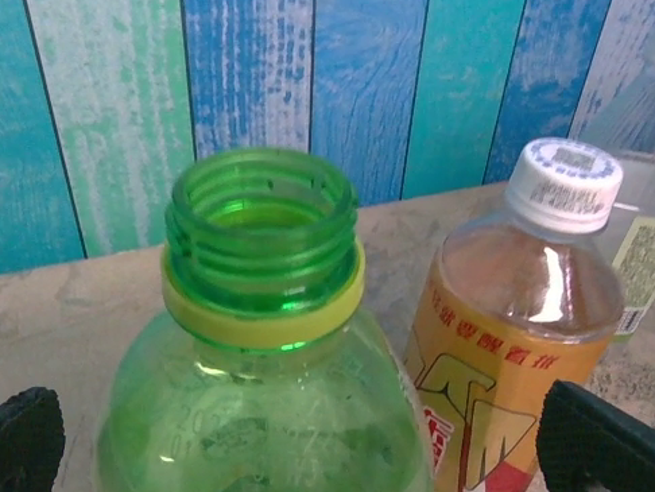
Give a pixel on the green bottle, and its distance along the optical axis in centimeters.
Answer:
(264, 434), 7.8 centimeters

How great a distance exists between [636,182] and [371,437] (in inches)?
9.25

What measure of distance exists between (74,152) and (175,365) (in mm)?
335

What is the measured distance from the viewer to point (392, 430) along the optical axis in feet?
0.299

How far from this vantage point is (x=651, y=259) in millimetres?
281

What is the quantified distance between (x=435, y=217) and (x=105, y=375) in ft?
0.967

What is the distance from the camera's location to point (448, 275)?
18.3 centimetres

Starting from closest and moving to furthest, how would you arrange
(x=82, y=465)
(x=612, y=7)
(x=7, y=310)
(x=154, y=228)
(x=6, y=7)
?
1. (x=82, y=465)
2. (x=6, y=7)
3. (x=7, y=310)
4. (x=154, y=228)
5. (x=612, y=7)

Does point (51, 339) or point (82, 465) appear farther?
point (51, 339)

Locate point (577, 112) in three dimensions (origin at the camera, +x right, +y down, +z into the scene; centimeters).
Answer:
(25.1, -13.5, 53.9)

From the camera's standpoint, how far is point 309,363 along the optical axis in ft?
0.255

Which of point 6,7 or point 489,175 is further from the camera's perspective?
point 489,175

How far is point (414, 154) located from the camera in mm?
485

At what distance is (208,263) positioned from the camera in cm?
6.8

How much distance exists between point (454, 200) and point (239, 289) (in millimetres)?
445

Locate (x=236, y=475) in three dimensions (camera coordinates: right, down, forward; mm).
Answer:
(-14, 34, 78)

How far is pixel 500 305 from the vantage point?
17.0 cm

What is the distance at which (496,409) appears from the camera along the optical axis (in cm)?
18.6
